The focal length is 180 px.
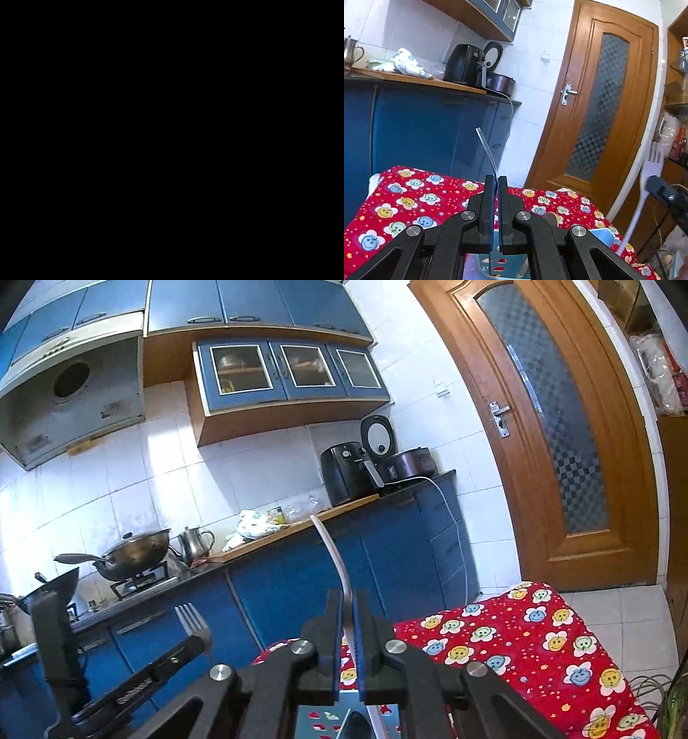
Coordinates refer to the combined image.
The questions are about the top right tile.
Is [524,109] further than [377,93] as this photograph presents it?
Yes

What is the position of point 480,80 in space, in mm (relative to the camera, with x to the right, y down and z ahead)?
(-224, -381, 1075)

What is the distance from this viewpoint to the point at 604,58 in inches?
48.55

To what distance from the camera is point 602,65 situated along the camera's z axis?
1249 mm

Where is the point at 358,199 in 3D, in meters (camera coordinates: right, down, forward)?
(-0.519, 0.209, 0.384)

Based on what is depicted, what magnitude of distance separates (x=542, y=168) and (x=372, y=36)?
157.3 cm

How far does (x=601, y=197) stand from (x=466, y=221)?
1.625 m

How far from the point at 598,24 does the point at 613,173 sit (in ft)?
4.259

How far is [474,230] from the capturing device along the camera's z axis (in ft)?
0.240

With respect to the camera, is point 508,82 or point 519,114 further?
point 519,114

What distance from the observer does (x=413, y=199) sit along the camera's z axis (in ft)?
0.937

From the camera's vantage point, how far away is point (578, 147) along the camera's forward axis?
1.414 m

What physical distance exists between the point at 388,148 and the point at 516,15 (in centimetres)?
151.3

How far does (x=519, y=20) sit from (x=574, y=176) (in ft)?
4.992

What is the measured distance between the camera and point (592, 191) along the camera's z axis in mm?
1426

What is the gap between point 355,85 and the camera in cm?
29.3

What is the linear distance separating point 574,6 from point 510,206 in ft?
5.846

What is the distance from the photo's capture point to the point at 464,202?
34.0 cm

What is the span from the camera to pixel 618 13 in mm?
1098

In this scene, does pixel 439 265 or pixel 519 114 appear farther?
pixel 519 114

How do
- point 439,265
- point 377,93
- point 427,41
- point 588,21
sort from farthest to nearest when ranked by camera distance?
point 588,21 > point 427,41 > point 377,93 > point 439,265

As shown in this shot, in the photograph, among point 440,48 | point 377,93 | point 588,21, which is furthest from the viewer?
point 588,21

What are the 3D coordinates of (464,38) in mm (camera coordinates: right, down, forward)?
(-417, -854, 1256)
